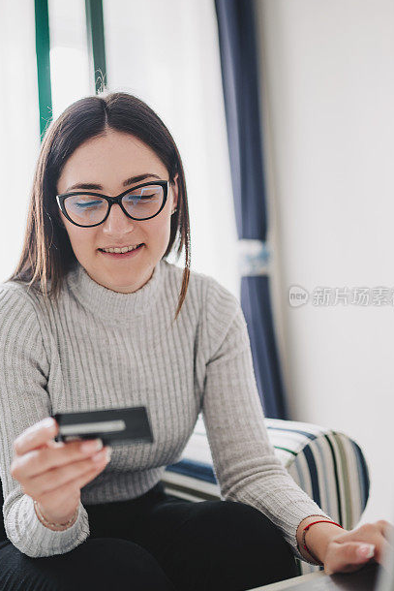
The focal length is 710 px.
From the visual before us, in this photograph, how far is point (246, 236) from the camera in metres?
2.62

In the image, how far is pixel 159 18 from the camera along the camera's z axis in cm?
255

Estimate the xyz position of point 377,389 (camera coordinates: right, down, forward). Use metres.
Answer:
(0.58, 0.30, 2.28)

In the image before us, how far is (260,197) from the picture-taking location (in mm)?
2656

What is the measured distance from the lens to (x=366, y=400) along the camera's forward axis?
232cm

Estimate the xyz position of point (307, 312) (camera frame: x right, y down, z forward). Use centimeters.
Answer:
(40, 6, 260)

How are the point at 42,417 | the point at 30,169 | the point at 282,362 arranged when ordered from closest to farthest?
1. the point at 42,417
2. the point at 30,169
3. the point at 282,362

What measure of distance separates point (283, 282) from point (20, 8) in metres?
1.33

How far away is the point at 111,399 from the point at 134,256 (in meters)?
0.23

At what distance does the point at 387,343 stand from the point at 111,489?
4.33ft

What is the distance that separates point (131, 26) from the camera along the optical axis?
2.52 metres

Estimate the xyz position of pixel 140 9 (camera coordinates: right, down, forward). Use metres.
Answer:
(-0.20, -1.03, 2.54)

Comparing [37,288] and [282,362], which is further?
[282,362]

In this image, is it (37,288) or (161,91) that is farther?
(161,91)

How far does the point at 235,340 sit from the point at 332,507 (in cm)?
41

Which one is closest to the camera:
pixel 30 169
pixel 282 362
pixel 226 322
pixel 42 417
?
pixel 42 417

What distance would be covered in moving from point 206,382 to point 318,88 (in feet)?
5.19

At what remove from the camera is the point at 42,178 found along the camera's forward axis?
1.12 metres

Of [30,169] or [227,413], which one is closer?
[227,413]

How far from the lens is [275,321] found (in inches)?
106

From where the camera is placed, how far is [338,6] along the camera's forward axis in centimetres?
235

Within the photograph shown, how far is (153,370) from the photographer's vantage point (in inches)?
46.0

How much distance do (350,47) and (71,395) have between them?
1.70 m
